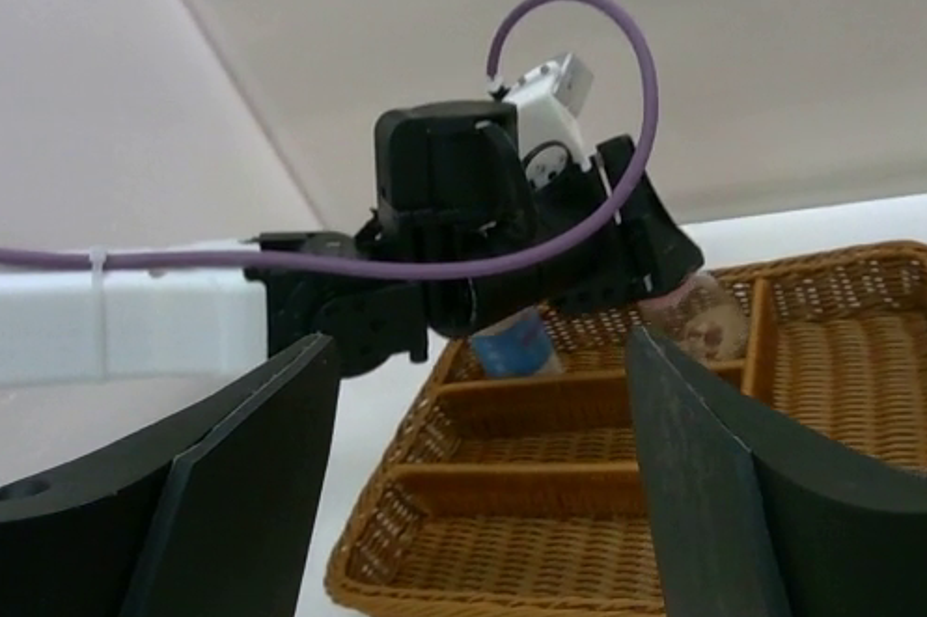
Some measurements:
the pink-topped bottle at (x=698, y=315) offset left or right of the fingertips:
14 cm right
end effector advance needed to reach the wicker tray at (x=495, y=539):
10 cm
depth of the pink-topped bottle at (x=698, y=315):
51 cm
